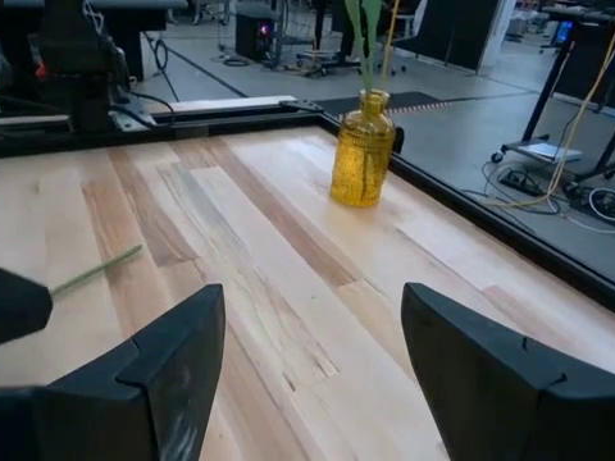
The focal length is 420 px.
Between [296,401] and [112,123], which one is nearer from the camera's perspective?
[296,401]

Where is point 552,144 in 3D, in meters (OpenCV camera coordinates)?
(1.811, -0.642, 3.178)

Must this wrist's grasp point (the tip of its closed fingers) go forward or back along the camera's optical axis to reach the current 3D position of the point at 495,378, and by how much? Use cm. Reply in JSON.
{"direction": "back", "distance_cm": 4.0}

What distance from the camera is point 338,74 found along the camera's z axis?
4765 mm

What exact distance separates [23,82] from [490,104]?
14.604ft

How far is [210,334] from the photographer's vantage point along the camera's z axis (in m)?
0.085

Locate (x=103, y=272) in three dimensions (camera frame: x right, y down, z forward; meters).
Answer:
(-0.181, 0.037, 0.350)

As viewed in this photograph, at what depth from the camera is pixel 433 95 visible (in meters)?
4.416

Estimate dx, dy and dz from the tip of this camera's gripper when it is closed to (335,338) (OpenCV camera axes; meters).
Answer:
(0.019, 0.066, 0.215)

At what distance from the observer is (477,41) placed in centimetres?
537.2

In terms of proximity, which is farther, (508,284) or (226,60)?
(226,60)

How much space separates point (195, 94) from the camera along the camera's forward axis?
3531 mm

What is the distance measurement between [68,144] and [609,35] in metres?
2.964

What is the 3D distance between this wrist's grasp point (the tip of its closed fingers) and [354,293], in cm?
27.0

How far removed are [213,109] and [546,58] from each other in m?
6.704

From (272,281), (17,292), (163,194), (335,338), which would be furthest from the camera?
(163,194)

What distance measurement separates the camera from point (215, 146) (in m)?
0.608

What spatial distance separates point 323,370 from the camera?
11.72 inches

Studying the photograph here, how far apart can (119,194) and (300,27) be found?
528.3 centimetres

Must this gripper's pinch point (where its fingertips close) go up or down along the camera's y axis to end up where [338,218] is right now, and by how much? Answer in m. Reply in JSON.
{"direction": "up", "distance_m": 0.033}

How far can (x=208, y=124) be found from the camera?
2.071 feet

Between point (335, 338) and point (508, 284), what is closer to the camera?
point (335, 338)

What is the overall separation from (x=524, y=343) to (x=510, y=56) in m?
7.037

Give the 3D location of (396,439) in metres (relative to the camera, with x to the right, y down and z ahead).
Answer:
(0.056, 0.132, 0.262)

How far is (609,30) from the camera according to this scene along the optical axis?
244.0cm

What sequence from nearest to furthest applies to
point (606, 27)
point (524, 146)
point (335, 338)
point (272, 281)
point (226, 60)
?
point (335, 338) < point (272, 281) < point (606, 27) < point (524, 146) < point (226, 60)

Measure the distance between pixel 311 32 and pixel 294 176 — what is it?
5094mm
